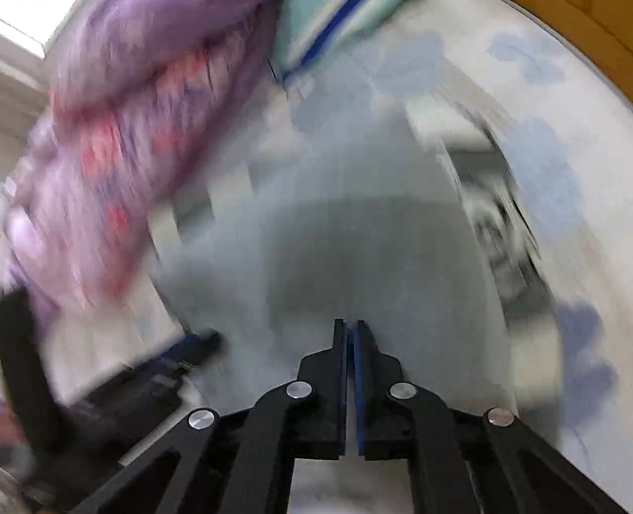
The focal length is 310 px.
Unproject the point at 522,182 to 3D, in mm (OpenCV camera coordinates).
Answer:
(230, -83, 281)

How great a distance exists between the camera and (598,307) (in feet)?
0.744

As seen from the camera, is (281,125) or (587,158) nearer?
(587,158)

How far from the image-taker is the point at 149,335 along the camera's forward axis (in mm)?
510

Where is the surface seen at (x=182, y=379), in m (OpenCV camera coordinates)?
(-0.086, 0.078, 0.171)

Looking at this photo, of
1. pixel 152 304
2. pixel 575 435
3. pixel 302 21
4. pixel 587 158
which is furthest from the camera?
pixel 152 304

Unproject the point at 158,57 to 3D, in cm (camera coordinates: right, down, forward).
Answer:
(-26.5, -31.4, 37.0)

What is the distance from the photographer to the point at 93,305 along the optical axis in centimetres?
62.9

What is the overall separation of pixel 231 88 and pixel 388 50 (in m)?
0.275

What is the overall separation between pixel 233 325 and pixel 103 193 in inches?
18.25

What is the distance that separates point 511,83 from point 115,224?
708 millimetres

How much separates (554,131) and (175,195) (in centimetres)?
62.4

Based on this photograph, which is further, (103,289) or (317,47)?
(103,289)

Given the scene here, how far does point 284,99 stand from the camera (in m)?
0.461

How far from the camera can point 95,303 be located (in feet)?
2.048

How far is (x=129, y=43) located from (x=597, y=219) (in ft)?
2.307

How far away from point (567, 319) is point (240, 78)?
60.3 centimetres

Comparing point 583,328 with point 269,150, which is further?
point 269,150

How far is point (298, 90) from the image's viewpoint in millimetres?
454

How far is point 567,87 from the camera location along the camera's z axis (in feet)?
0.893

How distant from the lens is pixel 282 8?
41.2 centimetres

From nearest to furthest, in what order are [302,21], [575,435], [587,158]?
[575,435] < [587,158] < [302,21]

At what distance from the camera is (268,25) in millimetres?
435
